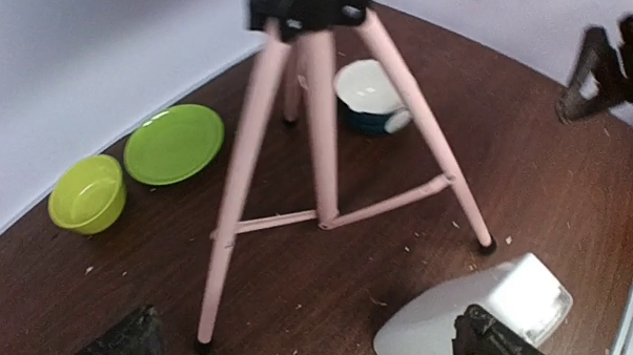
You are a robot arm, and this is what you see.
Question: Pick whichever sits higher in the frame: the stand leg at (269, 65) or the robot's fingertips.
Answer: The stand leg at (269, 65)

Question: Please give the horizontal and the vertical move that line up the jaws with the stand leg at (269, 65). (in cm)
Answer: Left: 2.1cm; up: 5.1cm

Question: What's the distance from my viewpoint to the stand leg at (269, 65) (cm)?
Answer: 18.0cm

